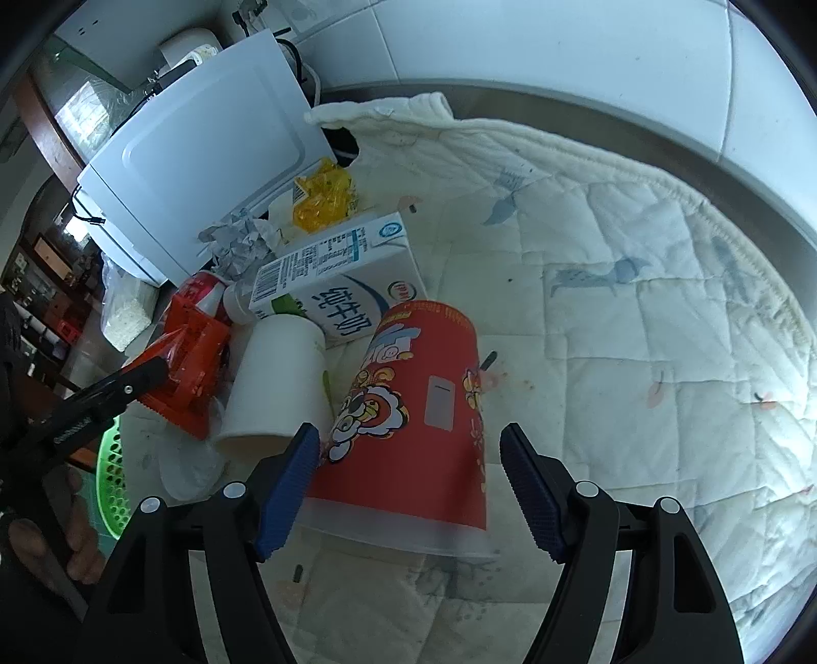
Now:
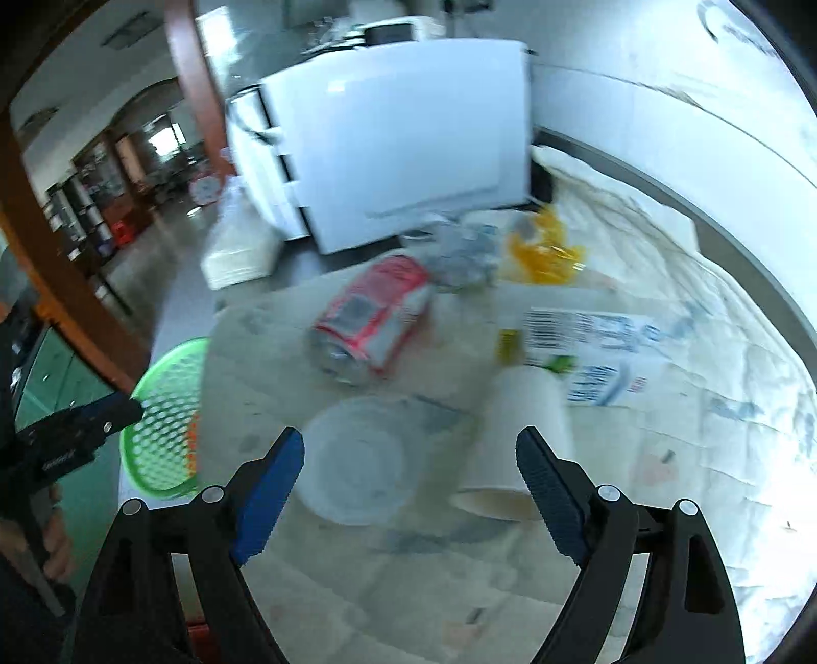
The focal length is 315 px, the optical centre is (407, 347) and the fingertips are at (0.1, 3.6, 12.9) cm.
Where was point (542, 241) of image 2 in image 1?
[310, 195]
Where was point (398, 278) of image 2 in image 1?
[189, 292]
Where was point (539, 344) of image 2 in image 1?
[261, 296]
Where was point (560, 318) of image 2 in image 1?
[286, 262]
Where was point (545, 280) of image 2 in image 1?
[317, 228]
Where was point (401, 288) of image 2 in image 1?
[193, 299]
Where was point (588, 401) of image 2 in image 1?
[364, 329]
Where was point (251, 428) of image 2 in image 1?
[147, 449]
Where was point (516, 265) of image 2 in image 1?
[296, 227]
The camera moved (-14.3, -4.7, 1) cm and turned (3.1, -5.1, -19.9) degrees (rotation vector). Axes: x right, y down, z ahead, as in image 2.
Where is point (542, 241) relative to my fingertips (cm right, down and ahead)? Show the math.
Same point in image 1: (310, 195)
Lens distortion: too large to triangulate
Depth by eye ≈ 26.7 cm
Right of the camera ≈ 12.8 cm
Down from the camera ≈ -10.1 cm
From the fingertips = (right, down, depth) − fingertips = (12.8, -10.1, 26.7) − (0.1, 3.6, 12.9) = (12.7, -13.7, 13.8) cm
Would the fingertips close on that exact spot? no
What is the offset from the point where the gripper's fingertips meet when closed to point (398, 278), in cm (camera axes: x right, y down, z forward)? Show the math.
Same point in image 1: (189, 292)
Lens distortion: too large to triangulate
Depth by eye ≈ 25.1 cm
Right of the camera = (x − centre x) × depth / focal length = (398 − 407) × 25.1 / 315 = -0.7 cm
Down from the camera = (y − centre y) × depth / focal length = (278 − 347) × 25.1 / 315 = -5.5 cm
From the fingertips = (right, down, depth) − fingertips = (-0.7, -5.5, 25.1) − (0.1, 3.6, 12.9) = (-0.8, -9.1, 12.2) cm
Would the fingertips close on that exact spot? no
